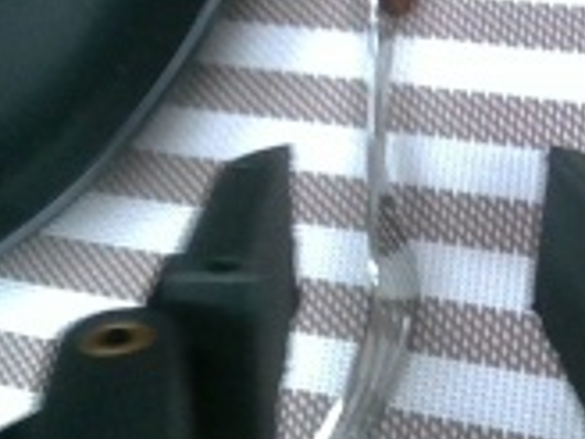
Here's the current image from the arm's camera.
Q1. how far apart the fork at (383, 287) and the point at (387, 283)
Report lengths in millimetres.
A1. About 1 millimetre

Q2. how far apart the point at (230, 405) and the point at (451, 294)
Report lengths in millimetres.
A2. About 84 millimetres

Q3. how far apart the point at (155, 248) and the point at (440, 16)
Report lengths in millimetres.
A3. About 82 millimetres

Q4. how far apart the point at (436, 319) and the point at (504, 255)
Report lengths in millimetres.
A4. About 19 millimetres

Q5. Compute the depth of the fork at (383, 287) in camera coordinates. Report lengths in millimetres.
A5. About 159 millimetres

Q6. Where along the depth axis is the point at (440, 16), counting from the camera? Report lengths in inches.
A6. About 6.7 inches

